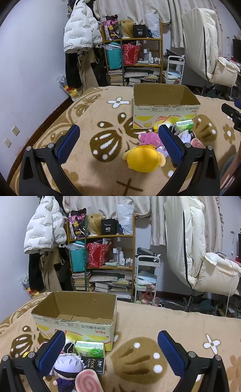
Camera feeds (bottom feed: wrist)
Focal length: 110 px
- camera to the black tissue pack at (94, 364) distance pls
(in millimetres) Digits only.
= 225
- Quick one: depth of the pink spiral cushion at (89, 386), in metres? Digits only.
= 0.156
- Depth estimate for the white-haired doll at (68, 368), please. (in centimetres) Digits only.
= 17.1
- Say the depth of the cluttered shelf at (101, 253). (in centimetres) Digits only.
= 102.0
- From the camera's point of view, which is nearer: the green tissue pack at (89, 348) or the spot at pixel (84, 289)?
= green tissue pack at (89, 348)
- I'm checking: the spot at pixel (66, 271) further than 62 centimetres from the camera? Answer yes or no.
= Yes
